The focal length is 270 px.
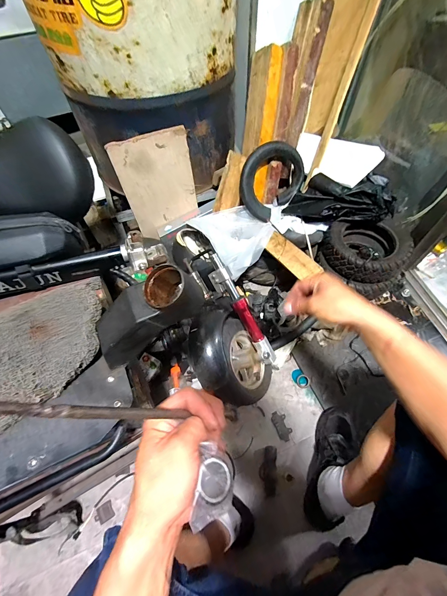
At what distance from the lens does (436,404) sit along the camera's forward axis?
0.339m

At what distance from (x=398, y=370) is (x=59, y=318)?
1.556ft

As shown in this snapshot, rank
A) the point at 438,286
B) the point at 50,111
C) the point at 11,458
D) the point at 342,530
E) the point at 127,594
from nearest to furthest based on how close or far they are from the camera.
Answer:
the point at 127,594 < the point at 11,458 < the point at 342,530 < the point at 438,286 < the point at 50,111

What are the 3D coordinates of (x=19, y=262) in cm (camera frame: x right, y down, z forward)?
(-41.5, -7.2, 55.2)

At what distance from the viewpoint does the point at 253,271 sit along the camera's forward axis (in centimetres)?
101.9

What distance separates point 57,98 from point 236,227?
96.1cm

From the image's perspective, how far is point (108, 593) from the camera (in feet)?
0.709

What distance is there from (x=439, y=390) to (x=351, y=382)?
518 mm

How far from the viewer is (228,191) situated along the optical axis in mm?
944

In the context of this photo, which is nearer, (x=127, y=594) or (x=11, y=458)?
(x=127, y=594)

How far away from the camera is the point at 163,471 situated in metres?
0.243

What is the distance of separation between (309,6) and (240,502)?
1.410 metres

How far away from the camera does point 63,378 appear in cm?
33.9

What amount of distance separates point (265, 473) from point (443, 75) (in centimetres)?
142.0

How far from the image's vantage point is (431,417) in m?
0.345

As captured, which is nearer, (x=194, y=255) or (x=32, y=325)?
(x=32, y=325)

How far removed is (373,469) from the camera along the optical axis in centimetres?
52.4

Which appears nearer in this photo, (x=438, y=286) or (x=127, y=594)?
(x=127, y=594)

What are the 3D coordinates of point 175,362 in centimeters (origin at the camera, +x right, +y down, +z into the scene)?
(-16.0, 21.2, 89.4)

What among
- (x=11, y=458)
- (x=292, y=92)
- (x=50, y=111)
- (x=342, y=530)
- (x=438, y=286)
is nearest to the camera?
(x=11, y=458)

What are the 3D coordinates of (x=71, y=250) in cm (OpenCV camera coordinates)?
(-34.9, -10.9, 62.2)

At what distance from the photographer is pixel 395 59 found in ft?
3.130

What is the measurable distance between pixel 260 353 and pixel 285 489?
0.364m
